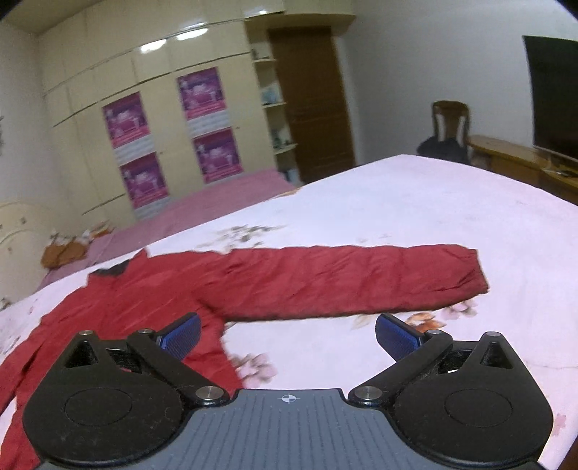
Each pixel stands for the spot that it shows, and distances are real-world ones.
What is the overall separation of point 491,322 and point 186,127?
2371 mm

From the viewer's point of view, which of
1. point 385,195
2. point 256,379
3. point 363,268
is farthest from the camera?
point 385,195

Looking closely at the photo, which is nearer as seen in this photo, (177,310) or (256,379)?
(256,379)

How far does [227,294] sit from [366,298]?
208 millimetres

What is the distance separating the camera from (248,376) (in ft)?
0.88

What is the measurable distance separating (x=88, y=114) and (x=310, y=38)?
2387 mm

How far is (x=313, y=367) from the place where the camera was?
263 millimetres

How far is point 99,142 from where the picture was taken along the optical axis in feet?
5.64

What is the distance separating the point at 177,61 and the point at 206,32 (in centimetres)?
37.2

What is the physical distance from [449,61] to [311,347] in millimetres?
2342

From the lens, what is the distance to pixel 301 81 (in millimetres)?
2492

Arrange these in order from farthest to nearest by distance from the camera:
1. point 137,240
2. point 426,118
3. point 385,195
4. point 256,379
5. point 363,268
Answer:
1. point 426,118
2. point 137,240
3. point 385,195
4. point 363,268
5. point 256,379

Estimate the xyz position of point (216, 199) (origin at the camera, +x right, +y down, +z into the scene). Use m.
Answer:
(-0.486, -0.315, 1.659)

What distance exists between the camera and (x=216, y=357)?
0.30 metres

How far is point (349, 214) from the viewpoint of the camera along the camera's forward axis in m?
0.54

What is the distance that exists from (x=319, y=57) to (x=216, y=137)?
1543 millimetres

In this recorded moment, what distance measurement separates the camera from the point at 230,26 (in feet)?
5.59

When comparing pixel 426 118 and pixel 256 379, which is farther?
pixel 426 118

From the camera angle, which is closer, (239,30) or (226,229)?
(226,229)

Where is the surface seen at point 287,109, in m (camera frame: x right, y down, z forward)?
(-0.053, -1.482, 2.570)

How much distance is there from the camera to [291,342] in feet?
0.98

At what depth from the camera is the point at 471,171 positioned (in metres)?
0.61

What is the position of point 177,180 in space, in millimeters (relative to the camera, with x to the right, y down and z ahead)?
(-1014, -595, 2149)
